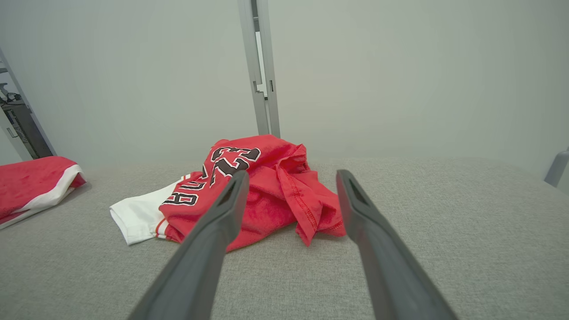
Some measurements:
The spot at pixel <208, 88> and the spot at pixel <180, 22>: distance?
A) 0.20 metres
B) 0.04 metres
C) 0.07 metres
D) 0.12 metres
A

Measure the spot at pixel <257, 51> to the spot at pixel <302, 262>, straight line.
A) 0.29 metres
B) 0.62 metres
B

Which one's nearer, the spot at pixel <335, 279> or the spot at pixel <257, 51>?
A) the spot at pixel <335, 279>
B) the spot at pixel <257, 51>
A

Give the depth of the spot at pixel <302, 262> relative to the camera.
A) 0.24 metres
B) 0.49 metres
A

Estimate depth: the spot at pixel <478, 174>.
A) 1.52 metres
B) 0.37 metres
C) 0.59 metres
D) 0.95 metres
B

